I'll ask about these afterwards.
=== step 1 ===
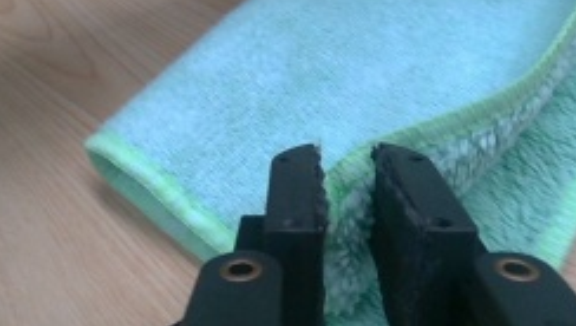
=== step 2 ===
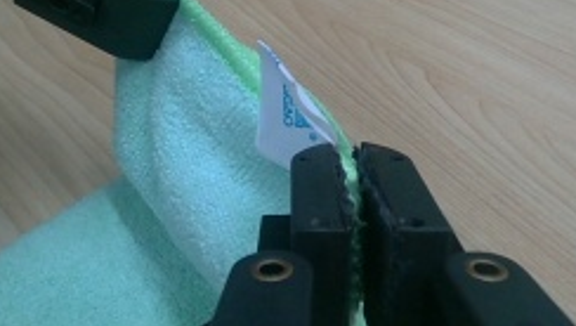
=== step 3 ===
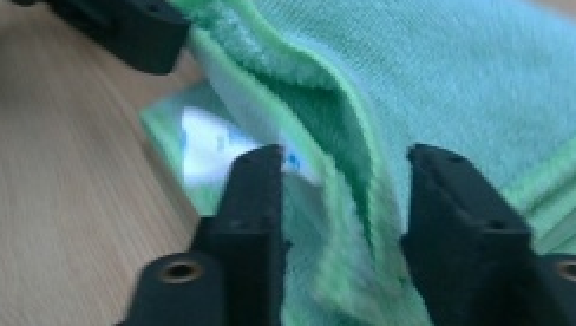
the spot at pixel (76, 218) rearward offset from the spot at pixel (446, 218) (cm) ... 9
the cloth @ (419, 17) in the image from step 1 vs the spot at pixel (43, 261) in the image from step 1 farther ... cloth @ (419, 17) in the image from step 1
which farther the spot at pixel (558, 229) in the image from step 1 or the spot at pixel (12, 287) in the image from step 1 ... spot at pixel (12, 287) in the image from step 1
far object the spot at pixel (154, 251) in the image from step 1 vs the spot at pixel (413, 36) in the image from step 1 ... spot at pixel (413, 36) in the image from step 1
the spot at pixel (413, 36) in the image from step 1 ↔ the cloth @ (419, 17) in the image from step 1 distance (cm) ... 1
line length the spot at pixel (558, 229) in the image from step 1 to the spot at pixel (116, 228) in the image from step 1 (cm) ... 12
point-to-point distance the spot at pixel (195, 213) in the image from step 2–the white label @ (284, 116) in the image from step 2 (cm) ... 5
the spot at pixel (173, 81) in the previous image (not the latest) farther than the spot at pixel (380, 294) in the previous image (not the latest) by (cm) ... 7
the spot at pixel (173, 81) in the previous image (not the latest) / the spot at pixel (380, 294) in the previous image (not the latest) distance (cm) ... 9
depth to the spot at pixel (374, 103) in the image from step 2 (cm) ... 23
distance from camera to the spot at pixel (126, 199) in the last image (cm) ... 17
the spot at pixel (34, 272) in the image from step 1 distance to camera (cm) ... 14
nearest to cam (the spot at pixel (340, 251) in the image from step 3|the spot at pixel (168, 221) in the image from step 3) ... spot at pixel (340, 251) in the image from step 3
